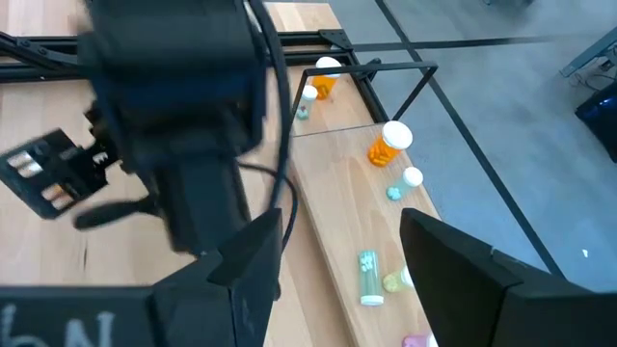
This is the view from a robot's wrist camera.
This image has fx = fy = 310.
Judged from the camera's view, is the sentence 'the yellowish bottle seen at (397, 282) is not on the gripper's left' true or false?
true
Would a small rightward step of the gripper, as seen by the wrist camera, shrink its side-to-side gap to the yellowish bottle seen at (397, 282)?
yes
